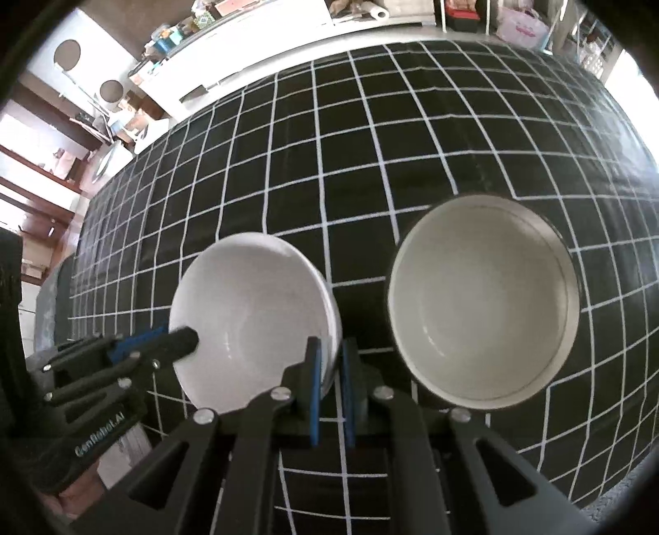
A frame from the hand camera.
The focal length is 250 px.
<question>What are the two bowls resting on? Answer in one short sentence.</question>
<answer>The two bowls are on a black surface with a white grid pattern.</answer>
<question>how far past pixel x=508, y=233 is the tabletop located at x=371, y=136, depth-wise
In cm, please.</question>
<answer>10</answer>
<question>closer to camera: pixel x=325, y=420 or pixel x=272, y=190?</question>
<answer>pixel x=325, y=420</answer>
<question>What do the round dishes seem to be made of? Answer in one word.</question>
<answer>Ceramic</answer>
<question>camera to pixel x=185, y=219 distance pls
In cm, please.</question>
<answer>24</answer>
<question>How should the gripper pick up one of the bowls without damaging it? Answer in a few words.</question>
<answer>Grip the rim gently, lift slowly</answer>
